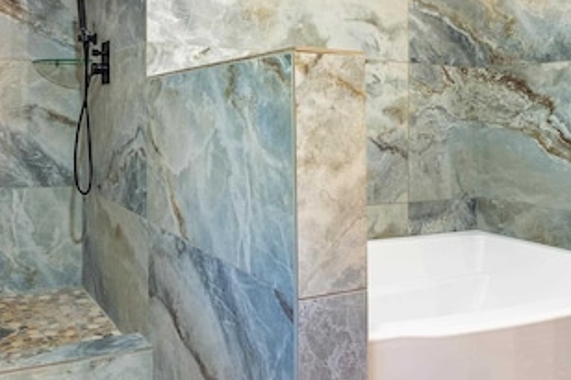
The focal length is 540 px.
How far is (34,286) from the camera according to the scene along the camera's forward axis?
2.47m

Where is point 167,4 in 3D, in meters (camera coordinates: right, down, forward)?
(-0.40, -0.63, 1.72)

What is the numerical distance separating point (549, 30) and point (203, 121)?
164 centimetres

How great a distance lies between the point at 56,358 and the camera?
1.74 m

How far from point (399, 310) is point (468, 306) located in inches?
12.0

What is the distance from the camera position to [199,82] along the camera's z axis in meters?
1.45

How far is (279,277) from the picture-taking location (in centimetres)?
121

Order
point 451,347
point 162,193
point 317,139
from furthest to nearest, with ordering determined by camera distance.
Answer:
1. point 162,193
2. point 451,347
3. point 317,139

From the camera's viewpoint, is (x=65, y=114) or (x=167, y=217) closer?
(x=167, y=217)

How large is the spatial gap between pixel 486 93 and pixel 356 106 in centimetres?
160

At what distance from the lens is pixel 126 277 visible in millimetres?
2033

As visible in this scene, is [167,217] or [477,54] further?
[477,54]

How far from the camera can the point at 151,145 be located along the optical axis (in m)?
1.76

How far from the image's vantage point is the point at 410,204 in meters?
2.52

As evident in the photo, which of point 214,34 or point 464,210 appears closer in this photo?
point 214,34

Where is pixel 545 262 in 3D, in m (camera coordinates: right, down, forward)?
(0.97, 0.25, 2.33)

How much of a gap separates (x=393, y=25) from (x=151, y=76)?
1.15 meters

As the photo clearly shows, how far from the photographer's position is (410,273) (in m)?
2.37

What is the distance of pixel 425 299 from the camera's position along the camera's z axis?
237 centimetres

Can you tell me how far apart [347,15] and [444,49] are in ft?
1.76

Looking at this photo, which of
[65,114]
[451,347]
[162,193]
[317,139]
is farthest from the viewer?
[65,114]

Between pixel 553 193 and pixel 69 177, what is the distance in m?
2.10

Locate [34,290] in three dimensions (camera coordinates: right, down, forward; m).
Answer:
(-1.18, 0.47, 2.46)
